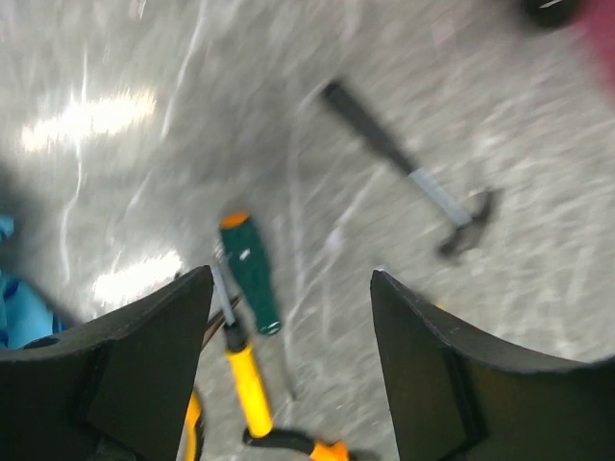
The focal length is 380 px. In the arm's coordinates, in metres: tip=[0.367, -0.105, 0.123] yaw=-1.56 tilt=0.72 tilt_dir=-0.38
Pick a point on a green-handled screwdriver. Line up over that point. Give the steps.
Green-handled screwdriver: pixel (246, 258)
Going straight down, the gripper lands at: (252, 230)
Gap right in the picture ≈ -0.004 m
Gap up in the picture ≈ -0.018 m
Picture right, in the arm's axes = (cos(yaw), sin(yaw)) = (cos(-1.56), sin(-1.56)) = (0.011, -1.000)
Picture up, in the arm's axes = (-sin(yaw), cos(yaw)) = (1.000, 0.011)
Move = gap right · picture right + gap up · picture up = -0.004 · (0.011, -1.000) + (-0.018) · (1.000, 0.011) = (-0.018, 0.004) m
Goal = tip + move = (0.367, -0.105) + (-0.018, 0.004) = (0.349, -0.101) m
Length of the move = √((-0.018)² + 0.004²) = 0.018 m
Lined up already (within 0.02 m)? 0.018 < 0.02, so yes
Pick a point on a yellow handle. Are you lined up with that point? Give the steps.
Yellow handle: pixel (248, 383)
Going straight down, the gripper lands at: (252, 230)
Gap right in the picture ≈ -0.004 m
Gap up in the picture ≈ -0.112 m
Picture right, in the arm's axes = (cos(yaw), sin(yaw)) = (cos(-1.56), sin(-1.56)) = (0.011, -1.000)
Picture up, in the arm's axes = (-sin(yaw), cos(yaw)) = (1.000, 0.011)
Move = gap right · picture right + gap up · picture up = -0.004 · (0.011, -1.000) + (-0.112) · (1.000, 0.011) = (-0.112, 0.003) m
Goal = tip + move = (0.367, -0.105) + (-0.112, 0.003) = (0.255, -0.102) m
Length of the move = √((-0.112)² + 0.003²) = 0.112 m
Lined up (within 0.02 m)? 0.112 ≥ 0.02, so no
